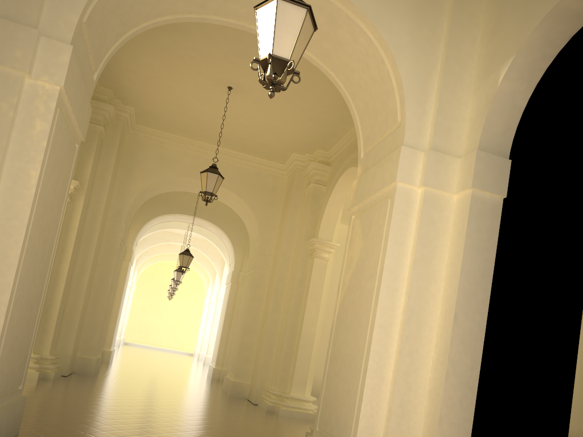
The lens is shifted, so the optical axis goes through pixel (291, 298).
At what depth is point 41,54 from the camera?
15.5 ft

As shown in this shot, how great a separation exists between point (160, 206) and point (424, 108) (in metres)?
13.4

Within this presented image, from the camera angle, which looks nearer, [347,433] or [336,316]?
[347,433]

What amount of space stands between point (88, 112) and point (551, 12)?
5.13 metres

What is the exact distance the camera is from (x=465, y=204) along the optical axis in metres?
5.51

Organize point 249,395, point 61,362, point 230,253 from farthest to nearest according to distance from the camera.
1. point 230,253
2. point 249,395
3. point 61,362

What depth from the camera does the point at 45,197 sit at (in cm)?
507

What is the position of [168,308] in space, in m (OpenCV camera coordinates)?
(-9.67, 0.84, 39.10)

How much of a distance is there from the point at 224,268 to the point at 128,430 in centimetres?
2052

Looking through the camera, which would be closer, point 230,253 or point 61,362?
point 61,362

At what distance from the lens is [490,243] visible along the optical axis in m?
5.46

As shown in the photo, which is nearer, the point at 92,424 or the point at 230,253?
the point at 92,424

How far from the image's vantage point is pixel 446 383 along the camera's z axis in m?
5.22

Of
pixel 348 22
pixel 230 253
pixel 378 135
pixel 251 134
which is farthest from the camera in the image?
pixel 230 253

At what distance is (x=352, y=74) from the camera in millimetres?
6584

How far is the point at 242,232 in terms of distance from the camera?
724 inches

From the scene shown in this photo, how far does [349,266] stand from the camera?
661 cm

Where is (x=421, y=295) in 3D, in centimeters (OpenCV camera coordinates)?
(145, -3, 554)

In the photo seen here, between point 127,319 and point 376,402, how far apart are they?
1183 inches

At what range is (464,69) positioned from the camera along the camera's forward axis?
5.86 m

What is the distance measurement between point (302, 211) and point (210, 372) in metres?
8.05

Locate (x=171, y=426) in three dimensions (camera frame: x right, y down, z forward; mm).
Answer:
(-1889, 2017, 7823)

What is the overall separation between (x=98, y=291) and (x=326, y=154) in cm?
678
